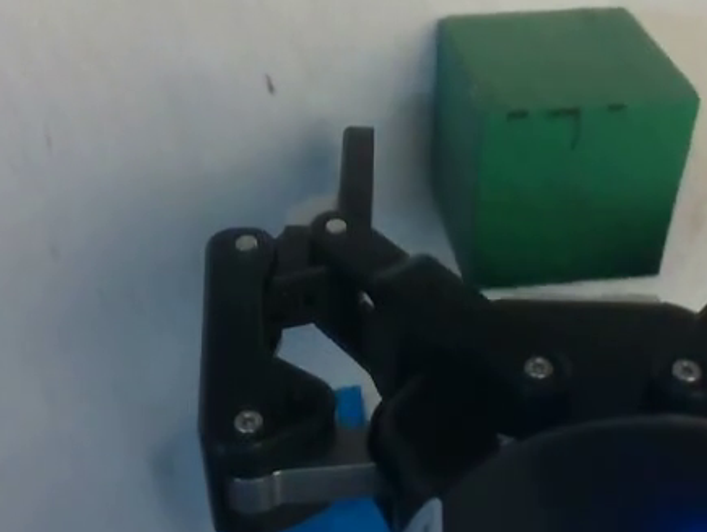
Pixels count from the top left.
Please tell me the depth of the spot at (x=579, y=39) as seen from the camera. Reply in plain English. The distance from the camera to the spot at (x=579, y=39) is 23.1cm.
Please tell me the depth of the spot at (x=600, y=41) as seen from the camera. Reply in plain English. The distance from the camera to the spot at (x=600, y=41) is 23.0cm.
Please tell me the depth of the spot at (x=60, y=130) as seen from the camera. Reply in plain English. The distance from the camera to the spot at (x=60, y=130) is 25.1cm.
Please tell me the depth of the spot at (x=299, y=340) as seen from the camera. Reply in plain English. The distance from the camera to the spot at (x=299, y=340) is 30.1cm.
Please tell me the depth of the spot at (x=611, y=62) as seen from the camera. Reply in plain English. The distance from the camera to the spot at (x=611, y=62) is 21.9cm.
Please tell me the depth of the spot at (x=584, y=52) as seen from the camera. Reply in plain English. The distance from the camera to the spot at (x=584, y=52) is 22.5cm.
